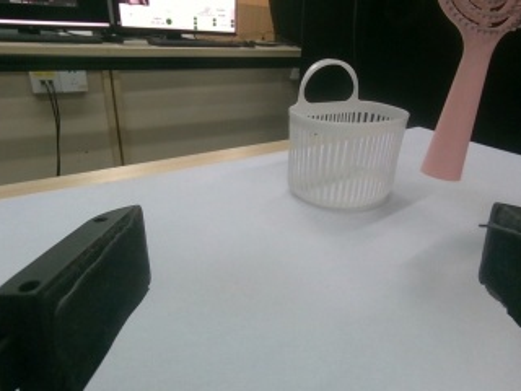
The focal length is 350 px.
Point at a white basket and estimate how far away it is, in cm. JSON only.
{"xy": [345, 134], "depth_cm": 32.7}
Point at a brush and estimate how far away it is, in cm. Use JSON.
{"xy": [482, 18], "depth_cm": 24.4}
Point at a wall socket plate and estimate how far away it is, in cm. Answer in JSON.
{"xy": [69, 80], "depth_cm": 123.0}
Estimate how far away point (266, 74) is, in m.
1.729
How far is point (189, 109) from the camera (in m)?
1.584
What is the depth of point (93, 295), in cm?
6.6
